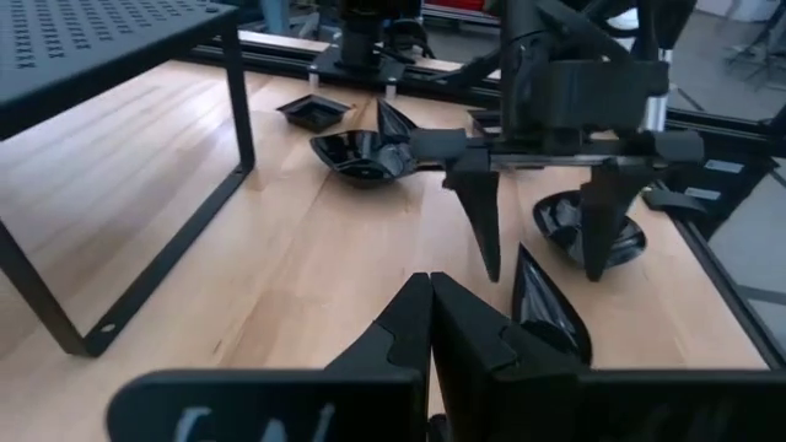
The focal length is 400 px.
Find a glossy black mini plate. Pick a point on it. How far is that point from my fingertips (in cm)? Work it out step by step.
Where the fingertips would meet: at (433, 294), depth ≈ 11.0 cm
Glossy black mini plate: at (315, 112), depth ≈ 46.6 cm
Forward = object depth - fingertip depth = 46.6 - 11.0 = 35.6 cm
Right of the fingertips ≈ -10.5 cm
Down from the fingertips ≈ -15.1 cm
Total distance = √(forward² + right² + down²) = √(35.6² + (-10.5)² + (-15.1)²) = 40.1 cm
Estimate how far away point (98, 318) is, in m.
0.23
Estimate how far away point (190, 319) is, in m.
0.24
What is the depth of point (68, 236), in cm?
28.3
